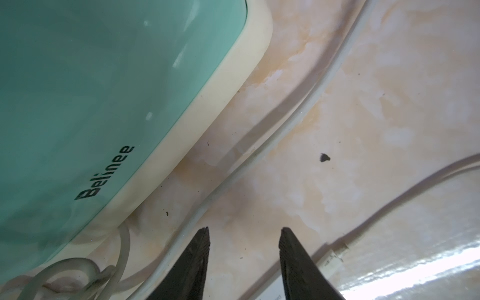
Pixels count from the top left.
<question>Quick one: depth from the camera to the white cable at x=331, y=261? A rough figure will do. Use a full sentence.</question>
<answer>The white cable at x=331, y=261 lies at roughly 12 cm from the camera.</answer>
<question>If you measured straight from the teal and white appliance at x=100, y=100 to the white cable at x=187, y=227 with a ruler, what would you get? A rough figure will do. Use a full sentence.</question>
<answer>The teal and white appliance at x=100, y=100 and the white cable at x=187, y=227 sit about 11 cm from each other.</answer>
